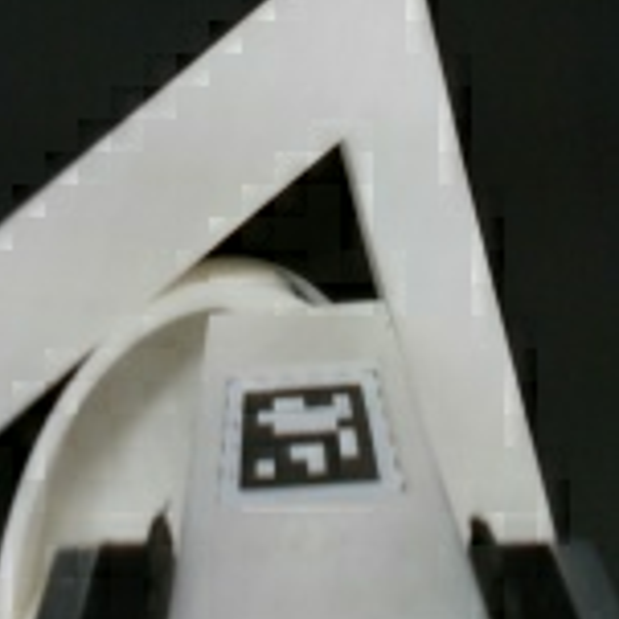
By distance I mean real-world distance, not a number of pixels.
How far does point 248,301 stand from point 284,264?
2.2cm

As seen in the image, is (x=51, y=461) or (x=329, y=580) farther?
(x=51, y=461)

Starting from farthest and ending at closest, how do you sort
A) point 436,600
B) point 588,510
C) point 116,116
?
point 588,510, point 116,116, point 436,600

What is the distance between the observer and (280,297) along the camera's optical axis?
14.1 centimetres

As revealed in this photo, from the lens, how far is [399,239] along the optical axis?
13.3 centimetres

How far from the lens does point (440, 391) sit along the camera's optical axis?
0.137 metres

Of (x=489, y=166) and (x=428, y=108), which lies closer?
(x=428, y=108)

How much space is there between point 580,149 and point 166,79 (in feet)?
0.334

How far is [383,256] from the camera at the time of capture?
13.3cm

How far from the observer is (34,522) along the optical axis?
148mm

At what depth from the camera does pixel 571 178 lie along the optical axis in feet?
0.534

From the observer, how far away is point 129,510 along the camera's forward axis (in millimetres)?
163

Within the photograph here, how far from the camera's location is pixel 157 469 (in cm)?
16.2

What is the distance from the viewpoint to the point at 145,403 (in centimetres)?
15.8

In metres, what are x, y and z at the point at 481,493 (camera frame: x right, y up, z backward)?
(0.036, -0.022, -0.141)

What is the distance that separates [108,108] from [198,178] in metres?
0.038

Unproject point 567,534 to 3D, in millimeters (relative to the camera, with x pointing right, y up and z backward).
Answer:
(67, -33, -176)

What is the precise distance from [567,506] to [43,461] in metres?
0.131

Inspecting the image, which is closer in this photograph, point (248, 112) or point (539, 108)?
point (248, 112)

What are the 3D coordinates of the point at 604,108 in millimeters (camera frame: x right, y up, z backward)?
(72, 28, -161)

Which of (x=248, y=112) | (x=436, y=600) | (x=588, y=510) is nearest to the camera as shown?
(x=436, y=600)

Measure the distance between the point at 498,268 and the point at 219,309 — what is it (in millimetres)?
71
